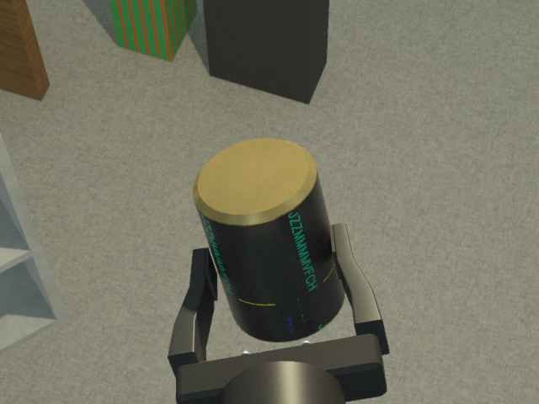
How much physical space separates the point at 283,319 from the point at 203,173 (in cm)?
10.1

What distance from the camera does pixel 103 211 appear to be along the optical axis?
212.7cm

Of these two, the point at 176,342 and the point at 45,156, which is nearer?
the point at 176,342

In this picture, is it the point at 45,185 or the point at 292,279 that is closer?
the point at 292,279

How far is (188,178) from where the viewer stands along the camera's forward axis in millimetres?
2158

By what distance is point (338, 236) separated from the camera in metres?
0.743

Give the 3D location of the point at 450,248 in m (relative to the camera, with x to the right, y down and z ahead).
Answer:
(0.300, 0.077, 2.082)

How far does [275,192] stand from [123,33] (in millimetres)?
1588

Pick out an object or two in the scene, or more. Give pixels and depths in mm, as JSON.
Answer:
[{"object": "can", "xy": [270, 238], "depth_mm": 717}]

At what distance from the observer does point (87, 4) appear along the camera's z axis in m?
2.351

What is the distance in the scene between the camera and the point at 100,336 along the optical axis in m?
2.012

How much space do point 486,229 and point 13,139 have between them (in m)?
0.829

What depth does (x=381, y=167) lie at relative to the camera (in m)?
2.163

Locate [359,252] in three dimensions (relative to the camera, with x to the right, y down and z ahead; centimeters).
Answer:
(14.8, 8.4, 208.1)

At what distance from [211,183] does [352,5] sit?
1.655 m

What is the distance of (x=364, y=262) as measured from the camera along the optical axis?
2.072 metres

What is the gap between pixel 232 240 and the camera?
72.1 centimetres

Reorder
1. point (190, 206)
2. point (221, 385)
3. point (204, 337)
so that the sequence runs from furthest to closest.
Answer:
point (190, 206)
point (204, 337)
point (221, 385)
